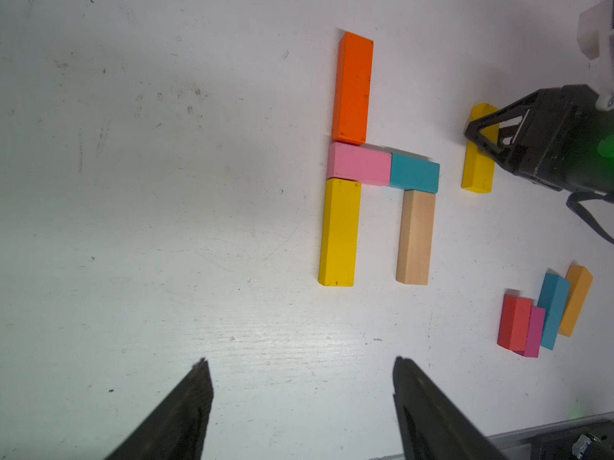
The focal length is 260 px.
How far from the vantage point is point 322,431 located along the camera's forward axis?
0.812ft

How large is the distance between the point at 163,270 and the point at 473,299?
0.326 meters

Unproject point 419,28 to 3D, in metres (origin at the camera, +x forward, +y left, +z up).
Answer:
(0.262, -0.116, 0.194)

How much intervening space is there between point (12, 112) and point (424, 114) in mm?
332

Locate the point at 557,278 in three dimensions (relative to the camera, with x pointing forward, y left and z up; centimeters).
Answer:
(33.1, -32.3, -5.8)

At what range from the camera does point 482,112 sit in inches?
11.09

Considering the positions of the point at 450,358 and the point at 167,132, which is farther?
the point at 450,358

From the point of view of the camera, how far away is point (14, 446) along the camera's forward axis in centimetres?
17.5

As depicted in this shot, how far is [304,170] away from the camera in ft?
0.751

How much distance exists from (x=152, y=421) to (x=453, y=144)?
0.324 meters

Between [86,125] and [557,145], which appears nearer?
[86,125]

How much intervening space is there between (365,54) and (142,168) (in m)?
0.206

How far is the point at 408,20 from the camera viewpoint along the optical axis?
25.7 centimetres

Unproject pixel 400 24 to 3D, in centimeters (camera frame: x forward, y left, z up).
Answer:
(25.4, -9.3, 19.2)

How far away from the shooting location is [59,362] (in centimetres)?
18.0

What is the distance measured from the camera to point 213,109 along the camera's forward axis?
20.3 cm

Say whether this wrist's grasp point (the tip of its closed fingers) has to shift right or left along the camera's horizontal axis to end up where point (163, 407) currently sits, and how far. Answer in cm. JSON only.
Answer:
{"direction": "left", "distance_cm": 4.0}

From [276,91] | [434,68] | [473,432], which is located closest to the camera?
[473,432]

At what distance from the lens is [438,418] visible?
6.8cm

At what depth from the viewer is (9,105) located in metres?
0.165

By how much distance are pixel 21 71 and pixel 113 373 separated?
20.1cm

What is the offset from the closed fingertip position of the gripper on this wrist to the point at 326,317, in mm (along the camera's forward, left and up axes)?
(147, -18, -27)

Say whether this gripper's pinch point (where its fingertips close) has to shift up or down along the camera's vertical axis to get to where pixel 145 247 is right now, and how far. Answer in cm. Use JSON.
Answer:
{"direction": "up", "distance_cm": 3.7}

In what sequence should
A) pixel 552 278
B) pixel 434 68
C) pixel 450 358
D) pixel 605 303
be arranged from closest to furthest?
1. pixel 434 68
2. pixel 450 358
3. pixel 552 278
4. pixel 605 303

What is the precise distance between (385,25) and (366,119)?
3.86 inches

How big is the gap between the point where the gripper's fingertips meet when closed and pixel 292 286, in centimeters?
13.5
